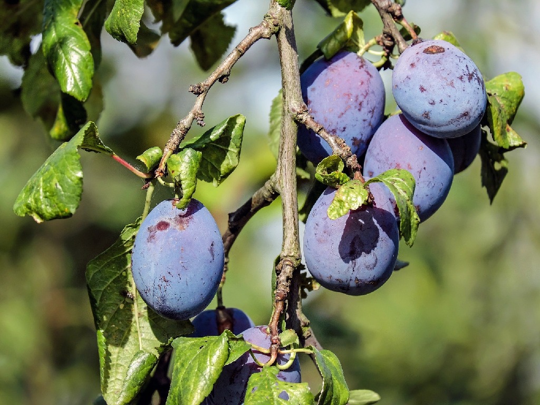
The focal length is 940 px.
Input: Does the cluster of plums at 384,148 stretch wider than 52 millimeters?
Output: Yes
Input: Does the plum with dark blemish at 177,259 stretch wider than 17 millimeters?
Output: Yes
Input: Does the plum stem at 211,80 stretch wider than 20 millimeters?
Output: No
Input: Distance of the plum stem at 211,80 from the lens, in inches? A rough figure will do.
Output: 14 inches
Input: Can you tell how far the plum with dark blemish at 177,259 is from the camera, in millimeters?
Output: 342 millimeters
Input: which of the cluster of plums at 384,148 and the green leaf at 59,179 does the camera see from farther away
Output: The cluster of plums
